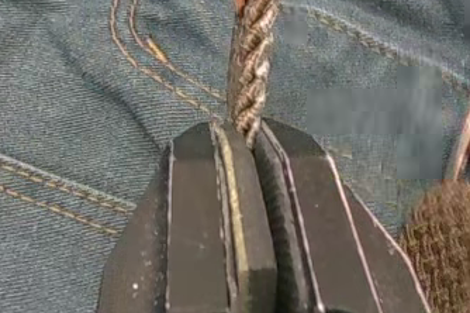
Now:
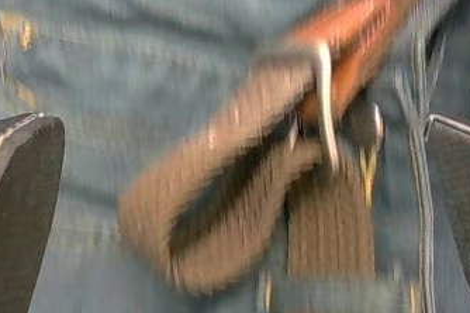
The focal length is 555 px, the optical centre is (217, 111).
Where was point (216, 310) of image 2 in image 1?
out of view
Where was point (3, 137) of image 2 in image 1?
on the gripper
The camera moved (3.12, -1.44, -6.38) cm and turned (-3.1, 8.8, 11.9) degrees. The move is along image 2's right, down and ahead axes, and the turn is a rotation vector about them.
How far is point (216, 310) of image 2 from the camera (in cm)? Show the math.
Match in image 1: out of view, so can't triangulate
Estimated depth: about 19.8 cm
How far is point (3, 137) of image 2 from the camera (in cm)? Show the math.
Match in image 1: it moves with the camera, so can't triangulate
Estimated depth: about 7.7 cm
